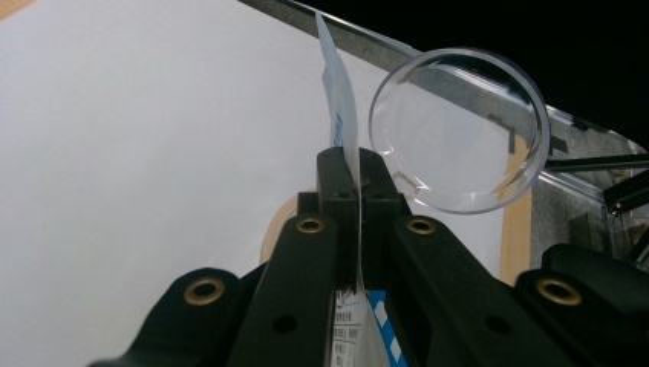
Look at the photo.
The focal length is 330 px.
Query: Which of the two, the spot at pixel (204,245) or the spot at pixel (176,346), is further from the camera?
(A) the spot at pixel (176,346)
(B) the spot at pixel (204,245)
Result: B
Query: How far away does the spot at pixel (129,178) sit from the point where this was shot?
(A) 118 mm
(B) 80 mm
(C) 258 mm
(D) 174 mm
Result: C
Query: Hey, which is nearer the camera, the spot at pixel (248,289) or the spot at pixel (233,40)?
(A) the spot at pixel (248,289)
(B) the spot at pixel (233,40)
Result: A
Query: What distance separates the spot at pixel (319,269) from the camera?
(A) 495 mm
(B) 250 mm
(C) 64 mm
(D) 126 mm
Result: C
Query: please estimate depth for the spot at pixel (299,178)
(A) 145 mm
(B) 71 mm
(C) 295 mm
(D) 35 mm
Result: C
